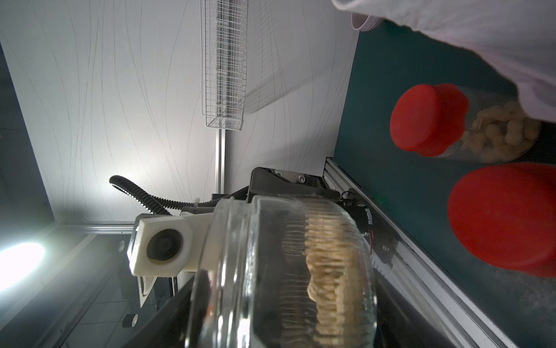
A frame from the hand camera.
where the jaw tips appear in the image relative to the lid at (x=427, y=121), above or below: Below.
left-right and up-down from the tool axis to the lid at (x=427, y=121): Right 0.139 meters, then up 0.041 meters.
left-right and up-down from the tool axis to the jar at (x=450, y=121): Right 0.155 meters, then up 0.043 meters.
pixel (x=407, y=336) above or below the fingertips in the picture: Below.
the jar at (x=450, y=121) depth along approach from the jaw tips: 0.122 meters.
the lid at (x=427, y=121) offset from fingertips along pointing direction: 0.130 meters.
